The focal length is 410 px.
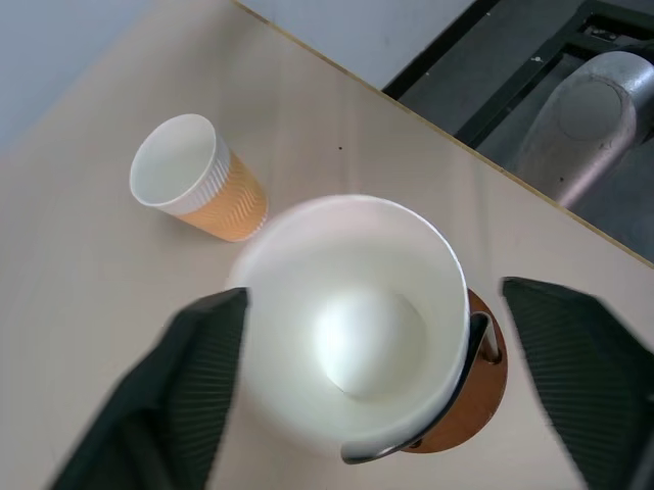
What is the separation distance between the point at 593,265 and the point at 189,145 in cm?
25.9

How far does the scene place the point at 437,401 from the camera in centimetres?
11.8

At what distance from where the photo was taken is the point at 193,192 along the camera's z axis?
0.244 m

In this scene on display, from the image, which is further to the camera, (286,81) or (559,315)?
(286,81)

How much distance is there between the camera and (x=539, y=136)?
0.438 m

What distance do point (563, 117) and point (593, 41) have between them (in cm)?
75.8

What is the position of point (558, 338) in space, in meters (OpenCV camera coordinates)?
(0.046, 0.018, 0.080)

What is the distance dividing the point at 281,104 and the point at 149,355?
324 mm

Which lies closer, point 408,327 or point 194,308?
point 194,308

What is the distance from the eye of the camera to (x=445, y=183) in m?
0.280

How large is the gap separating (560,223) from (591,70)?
0.825 ft

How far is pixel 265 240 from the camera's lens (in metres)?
0.161

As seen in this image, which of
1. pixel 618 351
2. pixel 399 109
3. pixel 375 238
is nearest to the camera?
pixel 618 351

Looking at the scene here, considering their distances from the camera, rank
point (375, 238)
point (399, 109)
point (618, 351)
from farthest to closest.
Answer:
point (399, 109), point (375, 238), point (618, 351)

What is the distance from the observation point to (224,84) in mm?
395

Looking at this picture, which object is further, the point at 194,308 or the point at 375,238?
the point at 375,238

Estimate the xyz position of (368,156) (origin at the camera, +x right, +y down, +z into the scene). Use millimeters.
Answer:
(32, -69, 308)

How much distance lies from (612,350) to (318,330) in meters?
0.133

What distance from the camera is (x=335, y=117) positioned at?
1.084 feet

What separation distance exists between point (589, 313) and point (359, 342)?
0.121m

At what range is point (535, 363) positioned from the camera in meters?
0.091

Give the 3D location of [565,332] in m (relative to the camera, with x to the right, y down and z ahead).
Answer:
(0.046, 0.016, 0.077)

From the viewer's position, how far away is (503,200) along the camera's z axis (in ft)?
0.860
